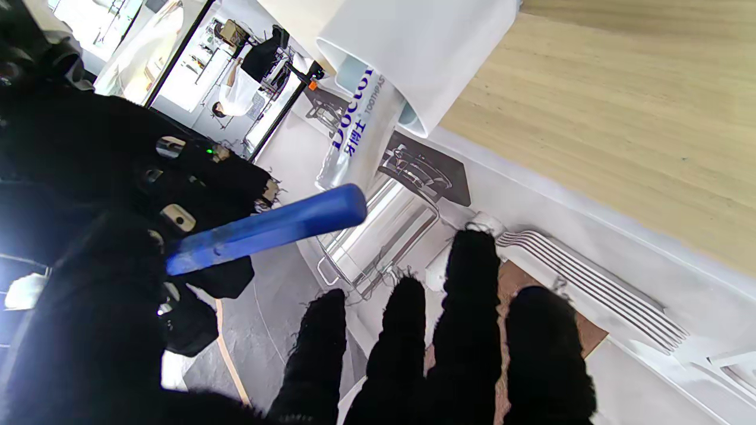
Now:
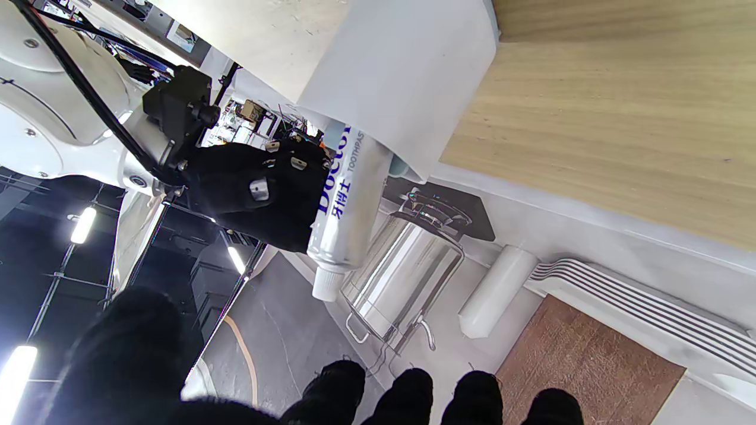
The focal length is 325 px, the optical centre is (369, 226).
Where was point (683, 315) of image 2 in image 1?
[616, 290]
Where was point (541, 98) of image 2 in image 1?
[543, 75]
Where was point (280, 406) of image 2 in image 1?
[244, 335]
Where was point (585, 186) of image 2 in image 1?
[561, 166]
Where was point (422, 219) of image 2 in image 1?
[404, 177]
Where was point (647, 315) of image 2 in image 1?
[587, 287]
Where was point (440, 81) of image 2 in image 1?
[461, 40]
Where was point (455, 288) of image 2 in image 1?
[425, 245]
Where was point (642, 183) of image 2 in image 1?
[611, 170]
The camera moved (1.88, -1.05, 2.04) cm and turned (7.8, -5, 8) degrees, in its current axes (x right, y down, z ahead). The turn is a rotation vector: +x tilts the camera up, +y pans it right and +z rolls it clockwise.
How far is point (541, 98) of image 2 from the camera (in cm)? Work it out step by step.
Match in image 1: (543, 75)
Lens distortion: small
Without the rotation = (543, 75) rotated by (-7.8, 5, -8) degrees = (550, 96)
Parallax in x = 550 − 541 = 9 px, too small to triangulate
Estimated depth ≈ 26.6 cm
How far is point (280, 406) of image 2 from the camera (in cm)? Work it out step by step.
Match in image 1: (244, 335)
Lens distortion: small
Without the rotation = (244, 335) rotated by (-7.8, 5, -8) degrees = (289, 398)
Parallax in x = 289 − 280 = 9 px, too small to triangulate
Estimated depth ≈ 78.7 cm
